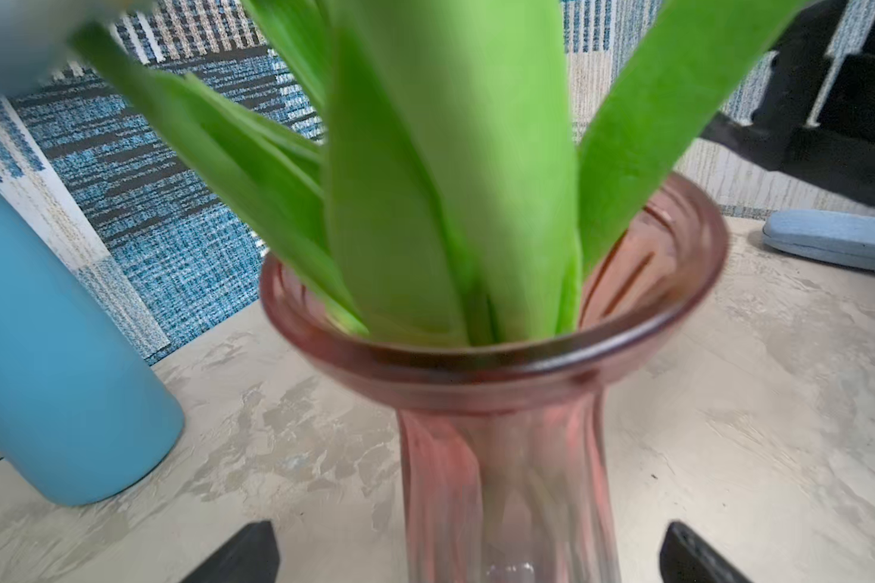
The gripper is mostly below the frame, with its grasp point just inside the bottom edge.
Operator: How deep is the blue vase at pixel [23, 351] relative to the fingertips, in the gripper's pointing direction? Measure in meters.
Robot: 0.152 m
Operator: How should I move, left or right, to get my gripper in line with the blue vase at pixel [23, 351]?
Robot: left
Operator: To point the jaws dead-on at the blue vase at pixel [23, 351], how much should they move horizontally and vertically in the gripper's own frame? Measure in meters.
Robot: 0.267 m to the left; 0.040 m down
